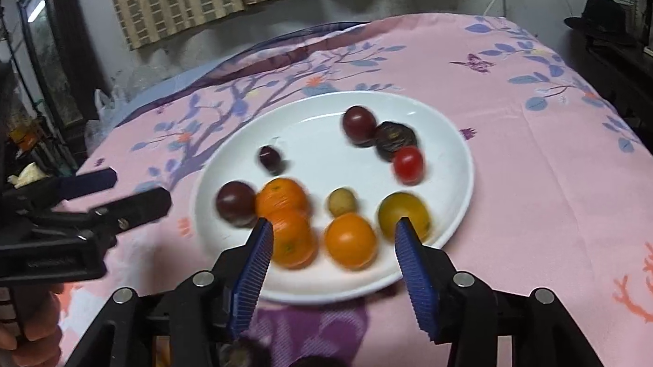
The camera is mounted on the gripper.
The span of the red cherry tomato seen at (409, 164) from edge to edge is 2.8 cm.
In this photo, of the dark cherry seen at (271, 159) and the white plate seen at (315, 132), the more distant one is the white plate.
